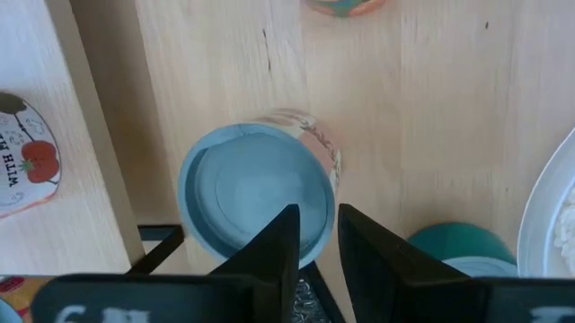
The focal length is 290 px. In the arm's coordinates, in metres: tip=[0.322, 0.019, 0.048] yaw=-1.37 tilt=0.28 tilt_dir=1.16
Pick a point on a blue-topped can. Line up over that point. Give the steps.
Blue-topped can: pixel (254, 187)
Spot straight below the gripper: (318, 212)
Gap right in the picture ≈ -0.026 m
Gap up in the picture ≈ 0.008 m
Picture right, in the arm's axes = (cos(yaw), sin(yaw)) = (cos(-1.37), sin(-1.37)) = (0.199, -0.980)
Picture up, in the arm's axes = (-sin(yaw), cos(yaw)) = (0.980, 0.199)
Move = gap right × picture right + gap up × picture up = -0.026 × (0.199, -0.980) + 0.008 × (0.980, 0.199) = (0.003, 0.027) m
Goal = tip + move = (0.322, 0.019) + (0.003, 0.027) = (0.325, 0.046) m
Distance to move = √(0.003² + 0.027²) = 0.027 m
Lined up before the move (within 0.02 m)? 0.027 ≥ 0.02, so no
